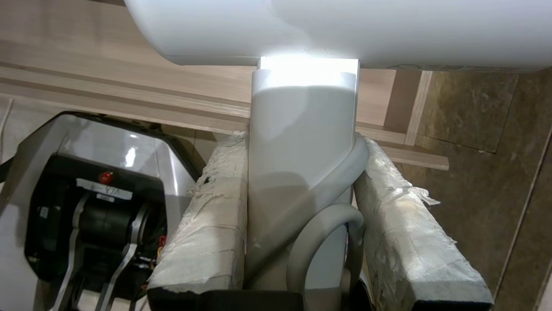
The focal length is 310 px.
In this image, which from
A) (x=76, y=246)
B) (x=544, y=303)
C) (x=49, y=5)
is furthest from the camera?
(x=76, y=246)

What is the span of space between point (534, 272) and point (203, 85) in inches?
24.53

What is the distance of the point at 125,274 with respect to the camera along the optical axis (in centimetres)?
85.3

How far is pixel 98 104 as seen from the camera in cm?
46.4

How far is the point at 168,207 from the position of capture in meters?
0.708

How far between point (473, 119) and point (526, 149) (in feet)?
0.446

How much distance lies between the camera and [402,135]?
0.558 metres

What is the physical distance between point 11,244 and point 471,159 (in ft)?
3.414

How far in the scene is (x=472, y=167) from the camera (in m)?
0.545

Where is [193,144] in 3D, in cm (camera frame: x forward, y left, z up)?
(91.4, 24.5, 3.2)

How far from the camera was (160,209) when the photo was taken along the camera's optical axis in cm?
78.1

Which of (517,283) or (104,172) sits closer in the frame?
(517,283)

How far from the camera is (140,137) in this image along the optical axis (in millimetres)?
677

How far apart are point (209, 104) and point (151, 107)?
9.5 centimetres

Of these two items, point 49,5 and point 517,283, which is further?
point 49,5

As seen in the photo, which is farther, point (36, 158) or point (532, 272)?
point (36, 158)

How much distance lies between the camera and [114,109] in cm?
45.2

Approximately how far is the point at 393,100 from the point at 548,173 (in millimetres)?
292

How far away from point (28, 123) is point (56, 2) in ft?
1.541

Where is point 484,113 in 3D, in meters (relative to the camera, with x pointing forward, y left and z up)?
(0.538, -0.361, 0.072)

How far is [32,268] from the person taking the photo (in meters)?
0.768

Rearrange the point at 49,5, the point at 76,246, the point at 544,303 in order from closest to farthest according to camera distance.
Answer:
1. the point at 544,303
2. the point at 49,5
3. the point at 76,246

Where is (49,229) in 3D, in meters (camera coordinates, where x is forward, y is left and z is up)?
(0.770, 0.574, -0.186)
